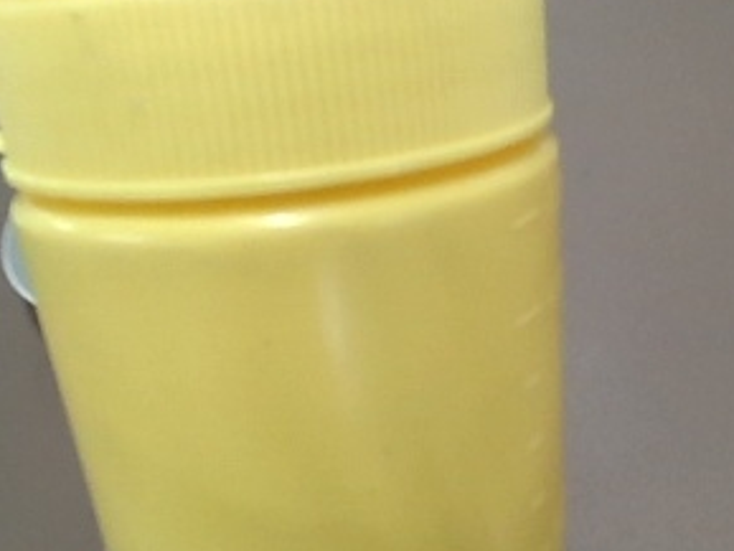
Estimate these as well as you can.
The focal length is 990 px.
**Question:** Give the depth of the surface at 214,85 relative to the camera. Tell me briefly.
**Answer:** The surface at 214,85 is at a depth of 7.7 centimeters.

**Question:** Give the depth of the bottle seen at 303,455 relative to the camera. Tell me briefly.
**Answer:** The bottle seen at 303,455 is at a depth of 8.5 centimeters.

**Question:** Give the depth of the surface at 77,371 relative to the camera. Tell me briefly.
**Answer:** The surface at 77,371 is at a depth of 9.1 centimeters.

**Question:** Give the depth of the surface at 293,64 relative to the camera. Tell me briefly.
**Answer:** The surface at 293,64 is at a depth of 7.6 centimeters.

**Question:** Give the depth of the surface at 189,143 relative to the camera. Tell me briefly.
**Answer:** The surface at 189,143 is at a depth of 7.8 centimeters.

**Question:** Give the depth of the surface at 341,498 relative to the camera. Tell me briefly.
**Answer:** The surface at 341,498 is at a depth of 8.7 centimeters.

